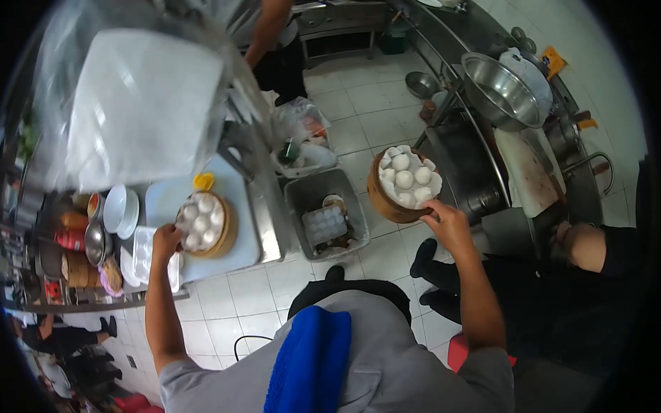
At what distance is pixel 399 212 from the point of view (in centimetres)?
41.3

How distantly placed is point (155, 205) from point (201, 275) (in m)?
0.291

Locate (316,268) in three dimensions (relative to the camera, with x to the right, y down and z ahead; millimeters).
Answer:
(-84, 380, 1303)

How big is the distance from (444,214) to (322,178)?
0.678 m

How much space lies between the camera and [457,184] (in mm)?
1013

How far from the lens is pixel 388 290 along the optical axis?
818mm

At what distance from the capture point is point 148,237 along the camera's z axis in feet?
1.612

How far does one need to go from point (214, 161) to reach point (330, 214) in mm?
694

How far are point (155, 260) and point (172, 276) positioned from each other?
0.158 m

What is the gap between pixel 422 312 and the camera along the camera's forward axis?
121.2 centimetres

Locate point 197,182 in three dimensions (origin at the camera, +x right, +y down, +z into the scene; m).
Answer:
(-0.379, -0.069, 0.535)

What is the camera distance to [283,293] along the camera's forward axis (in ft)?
4.151

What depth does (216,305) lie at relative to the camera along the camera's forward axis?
4.134ft

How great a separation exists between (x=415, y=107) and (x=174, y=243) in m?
1.766

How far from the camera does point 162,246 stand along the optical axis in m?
0.358

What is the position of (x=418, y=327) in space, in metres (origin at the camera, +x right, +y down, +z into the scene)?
(0.597, 0.804, 1.205)

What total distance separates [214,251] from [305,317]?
0.291 m

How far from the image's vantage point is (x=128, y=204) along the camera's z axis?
0.503 meters
